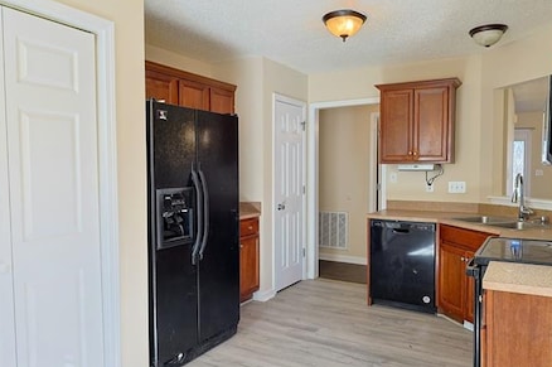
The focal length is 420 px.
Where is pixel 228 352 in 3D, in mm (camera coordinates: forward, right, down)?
(3036, -344, 1234)

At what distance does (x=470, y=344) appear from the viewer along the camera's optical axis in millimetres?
3127

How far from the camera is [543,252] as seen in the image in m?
2.16

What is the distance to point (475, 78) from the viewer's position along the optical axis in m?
4.05

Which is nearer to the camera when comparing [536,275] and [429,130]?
[536,275]

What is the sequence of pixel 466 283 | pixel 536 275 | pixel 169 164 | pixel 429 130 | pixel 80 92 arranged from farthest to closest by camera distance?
pixel 429 130
pixel 466 283
pixel 169 164
pixel 80 92
pixel 536 275

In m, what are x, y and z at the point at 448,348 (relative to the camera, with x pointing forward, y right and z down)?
(3.06, 1.28, 1.23)

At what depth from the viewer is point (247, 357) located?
9.71 feet

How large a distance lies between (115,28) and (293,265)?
3225 mm

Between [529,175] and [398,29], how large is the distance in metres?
3.46

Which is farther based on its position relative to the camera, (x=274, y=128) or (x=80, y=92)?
(x=274, y=128)

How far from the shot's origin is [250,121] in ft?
13.7

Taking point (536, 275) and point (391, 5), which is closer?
point (536, 275)

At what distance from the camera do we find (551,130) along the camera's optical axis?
6.70 feet

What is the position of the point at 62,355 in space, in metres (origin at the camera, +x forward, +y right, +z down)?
(2.06, -1.05, 0.84)

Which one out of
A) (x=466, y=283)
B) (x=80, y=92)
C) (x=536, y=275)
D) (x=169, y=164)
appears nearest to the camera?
(x=536, y=275)

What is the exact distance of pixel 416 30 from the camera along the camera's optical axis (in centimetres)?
335

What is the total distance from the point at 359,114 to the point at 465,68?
70.2 inches

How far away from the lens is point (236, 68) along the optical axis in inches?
168

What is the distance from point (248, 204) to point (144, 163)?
6.13 ft

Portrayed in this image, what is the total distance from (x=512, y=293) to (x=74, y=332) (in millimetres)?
2031

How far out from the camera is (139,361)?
242cm

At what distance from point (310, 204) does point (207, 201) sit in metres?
2.26
